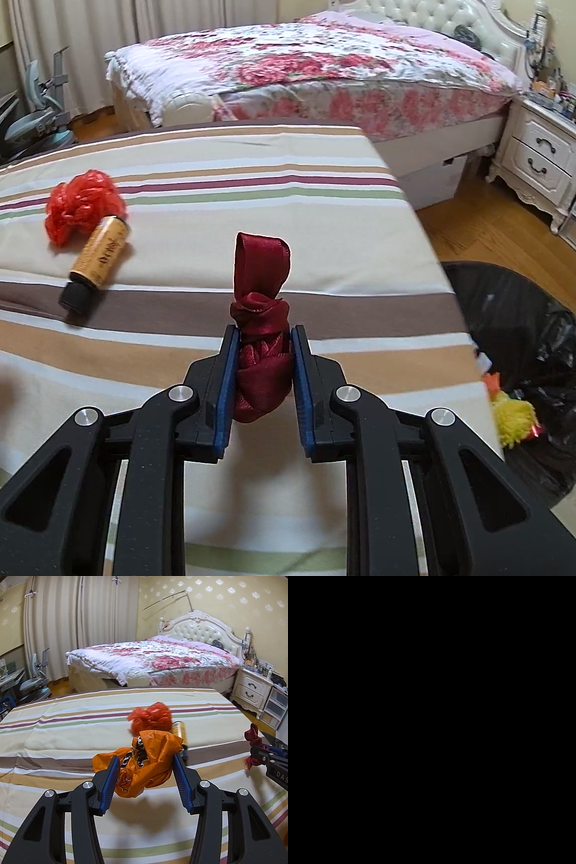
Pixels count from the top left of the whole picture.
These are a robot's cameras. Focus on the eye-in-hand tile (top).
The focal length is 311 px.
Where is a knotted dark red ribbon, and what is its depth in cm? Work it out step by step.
Pixel: (260, 337)
Edges: (259, 235), (263, 416)
Size in the image = sqrt((263 - 259)^2 + (416 - 235)^2) = 181 px
Real size: about 6.6 cm
Depth = focal length * real size / size in the image = 311 * 6.6 / 181 = 11.3 cm
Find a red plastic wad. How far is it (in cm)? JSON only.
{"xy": [82, 209], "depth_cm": 19.4}
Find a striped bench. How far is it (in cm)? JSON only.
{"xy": [165, 337], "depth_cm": 15.9}
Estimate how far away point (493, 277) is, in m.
0.27
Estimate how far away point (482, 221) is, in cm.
116.0
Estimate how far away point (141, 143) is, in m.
0.34
